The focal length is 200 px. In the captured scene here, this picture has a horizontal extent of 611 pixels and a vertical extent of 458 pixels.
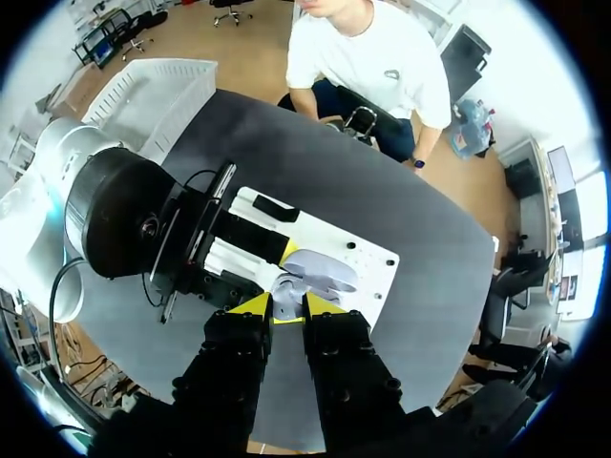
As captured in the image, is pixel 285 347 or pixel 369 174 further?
pixel 369 174

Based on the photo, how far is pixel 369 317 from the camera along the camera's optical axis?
11.66 inches

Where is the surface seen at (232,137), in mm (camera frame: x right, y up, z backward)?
(-115, 158, -341)

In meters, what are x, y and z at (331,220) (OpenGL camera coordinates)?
(0.061, 0.003, -0.328)

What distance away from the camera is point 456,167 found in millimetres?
1329

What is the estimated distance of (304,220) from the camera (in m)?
0.32

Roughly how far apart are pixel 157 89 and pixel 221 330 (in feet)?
1.92

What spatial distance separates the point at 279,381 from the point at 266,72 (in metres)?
1.83

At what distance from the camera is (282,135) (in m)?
0.35

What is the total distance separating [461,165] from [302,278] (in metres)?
2.06

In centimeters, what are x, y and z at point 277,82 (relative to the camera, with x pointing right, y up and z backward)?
(-13.2, 108.3, -128.7)

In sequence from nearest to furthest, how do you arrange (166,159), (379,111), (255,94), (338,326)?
(338,326)
(166,159)
(379,111)
(255,94)

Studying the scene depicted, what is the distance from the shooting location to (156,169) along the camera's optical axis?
84mm

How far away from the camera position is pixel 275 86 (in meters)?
1.28

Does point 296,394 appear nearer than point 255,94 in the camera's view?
Yes

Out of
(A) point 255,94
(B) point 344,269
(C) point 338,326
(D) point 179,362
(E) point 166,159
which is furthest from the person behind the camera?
(A) point 255,94

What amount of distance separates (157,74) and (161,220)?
1.737ft

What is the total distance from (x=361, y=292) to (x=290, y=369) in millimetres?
178

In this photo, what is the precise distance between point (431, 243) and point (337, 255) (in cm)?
21.1

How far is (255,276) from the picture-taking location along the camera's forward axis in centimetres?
29.3

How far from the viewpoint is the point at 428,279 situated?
32.7cm

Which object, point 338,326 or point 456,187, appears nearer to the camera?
point 338,326

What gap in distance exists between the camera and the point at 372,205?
0.34 meters
